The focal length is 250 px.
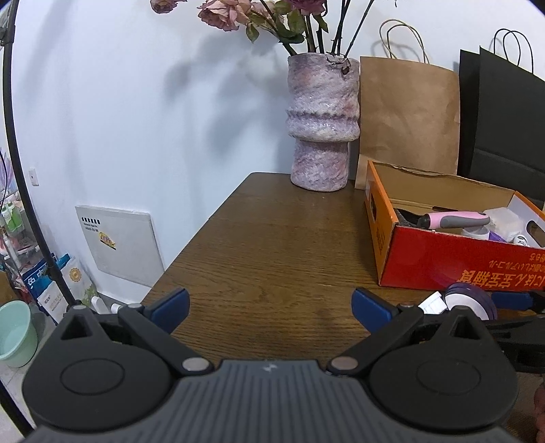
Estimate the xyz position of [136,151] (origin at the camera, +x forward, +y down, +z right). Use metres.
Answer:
(0.636, -0.219, -0.389)

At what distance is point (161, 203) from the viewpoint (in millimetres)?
703

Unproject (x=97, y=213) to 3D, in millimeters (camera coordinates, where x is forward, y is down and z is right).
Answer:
(785, -52, -644)

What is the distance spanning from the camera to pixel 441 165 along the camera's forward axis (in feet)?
1.304

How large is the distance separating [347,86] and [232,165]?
13.12 inches

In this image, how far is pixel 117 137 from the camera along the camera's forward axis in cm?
62.5

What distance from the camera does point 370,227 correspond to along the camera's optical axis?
33.1 cm

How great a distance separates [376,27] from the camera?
1.192ft

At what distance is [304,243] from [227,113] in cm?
38.4

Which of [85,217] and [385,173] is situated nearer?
[385,173]

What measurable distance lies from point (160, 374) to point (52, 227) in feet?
4.661

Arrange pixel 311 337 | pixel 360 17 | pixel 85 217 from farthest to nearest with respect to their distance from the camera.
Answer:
pixel 85 217, pixel 360 17, pixel 311 337

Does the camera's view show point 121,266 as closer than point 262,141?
No

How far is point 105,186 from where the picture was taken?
0.729 metres

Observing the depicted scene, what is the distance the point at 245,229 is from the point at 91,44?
0.779 metres

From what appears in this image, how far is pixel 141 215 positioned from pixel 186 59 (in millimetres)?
485

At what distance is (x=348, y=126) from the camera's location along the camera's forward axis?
389 millimetres

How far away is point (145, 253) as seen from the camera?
2.667 feet

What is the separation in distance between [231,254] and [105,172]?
679 millimetres

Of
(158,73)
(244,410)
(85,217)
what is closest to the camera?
(244,410)

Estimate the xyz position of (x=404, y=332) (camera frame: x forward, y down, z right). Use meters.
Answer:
(0.073, 0.036, 0.045)

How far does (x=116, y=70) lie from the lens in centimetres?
51.9

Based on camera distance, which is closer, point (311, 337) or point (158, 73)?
point (311, 337)
